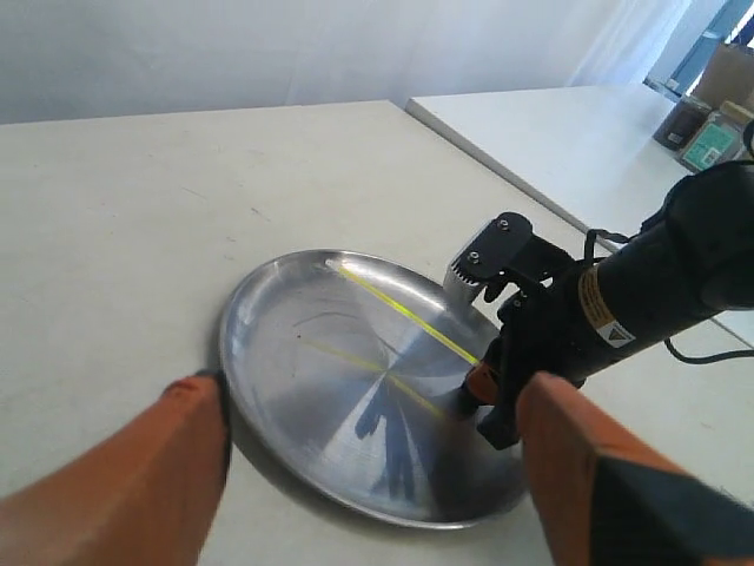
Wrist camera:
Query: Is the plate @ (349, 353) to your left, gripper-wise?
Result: yes
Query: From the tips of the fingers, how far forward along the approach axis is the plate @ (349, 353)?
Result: ~31.2 cm
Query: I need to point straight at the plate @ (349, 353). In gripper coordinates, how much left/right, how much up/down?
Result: left: 2.3 cm and down: 16.6 cm
